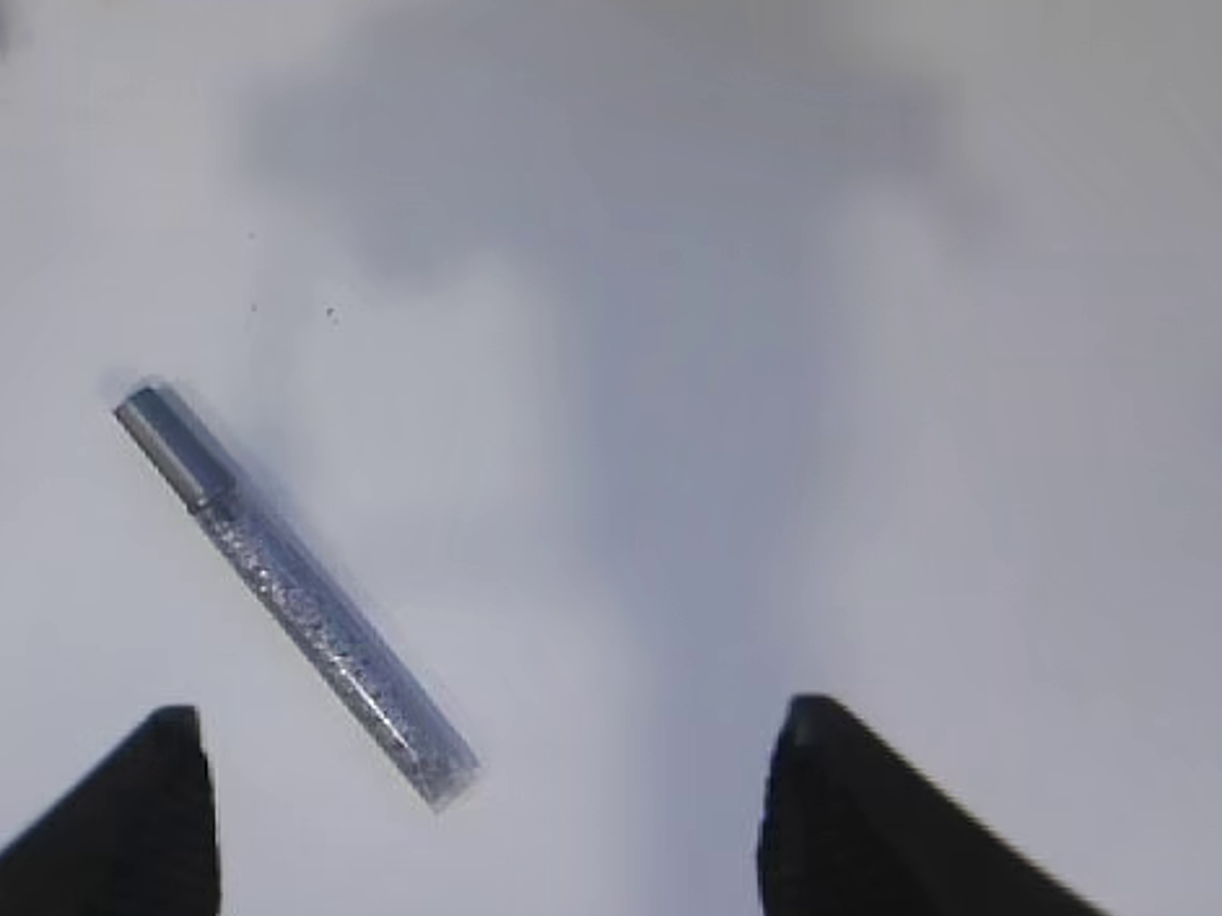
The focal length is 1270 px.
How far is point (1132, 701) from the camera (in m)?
0.334
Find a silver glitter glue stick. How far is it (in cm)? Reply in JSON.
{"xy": [263, 551], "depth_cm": 31.6}
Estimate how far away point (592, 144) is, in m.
0.318
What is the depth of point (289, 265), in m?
0.320
